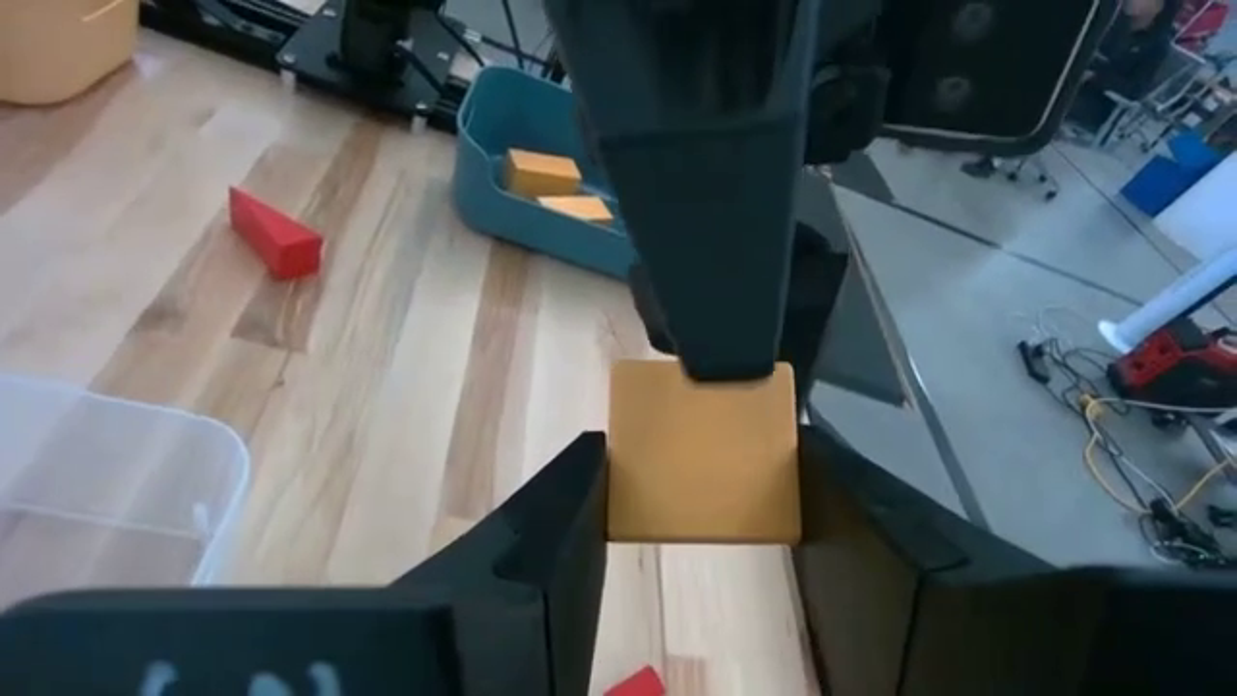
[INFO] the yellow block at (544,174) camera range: 53.2 centimeters.
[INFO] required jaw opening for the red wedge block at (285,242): 3.1 centimeters.
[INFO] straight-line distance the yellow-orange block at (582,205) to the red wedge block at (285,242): 23.3 centimeters.
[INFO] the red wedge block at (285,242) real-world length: 6.5 centimeters.
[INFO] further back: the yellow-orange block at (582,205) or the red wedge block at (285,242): The yellow-orange block.
